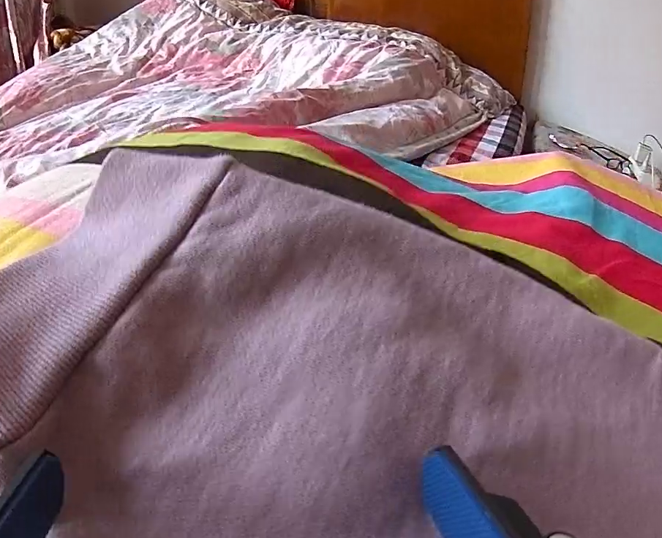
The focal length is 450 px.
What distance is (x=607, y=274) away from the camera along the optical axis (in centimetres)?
25.2

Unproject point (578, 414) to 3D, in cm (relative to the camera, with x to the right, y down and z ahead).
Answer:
(9.4, 4.9, 14.2)

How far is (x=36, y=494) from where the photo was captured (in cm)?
7.7

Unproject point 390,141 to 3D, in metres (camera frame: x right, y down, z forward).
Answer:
(0.118, -0.242, 0.832)

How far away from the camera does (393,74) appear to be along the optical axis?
1.02 meters

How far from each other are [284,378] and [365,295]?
1.67 inches

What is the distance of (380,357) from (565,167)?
360 mm

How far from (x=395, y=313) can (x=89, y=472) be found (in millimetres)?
110

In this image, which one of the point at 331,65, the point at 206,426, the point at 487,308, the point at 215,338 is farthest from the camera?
the point at 331,65

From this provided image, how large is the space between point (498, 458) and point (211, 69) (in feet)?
4.28

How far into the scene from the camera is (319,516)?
0.342ft

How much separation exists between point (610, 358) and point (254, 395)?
14.5 centimetres

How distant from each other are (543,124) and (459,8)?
0.45 meters

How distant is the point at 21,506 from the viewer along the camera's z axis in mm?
69

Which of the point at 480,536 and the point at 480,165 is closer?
the point at 480,536

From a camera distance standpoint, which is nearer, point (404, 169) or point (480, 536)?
point (480, 536)

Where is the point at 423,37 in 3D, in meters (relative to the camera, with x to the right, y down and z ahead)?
(0.309, -0.713, 1.248)

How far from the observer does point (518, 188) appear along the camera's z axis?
38.3cm

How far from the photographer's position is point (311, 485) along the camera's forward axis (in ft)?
0.36

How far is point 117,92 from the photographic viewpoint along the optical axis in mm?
1061

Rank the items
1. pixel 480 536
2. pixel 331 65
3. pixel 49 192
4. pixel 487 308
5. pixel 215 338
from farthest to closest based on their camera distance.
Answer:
pixel 331 65, pixel 49 192, pixel 487 308, pixel 215 338, pixel 480 536

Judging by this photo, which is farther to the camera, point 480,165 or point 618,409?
point 480,165

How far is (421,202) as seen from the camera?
0.31 meters
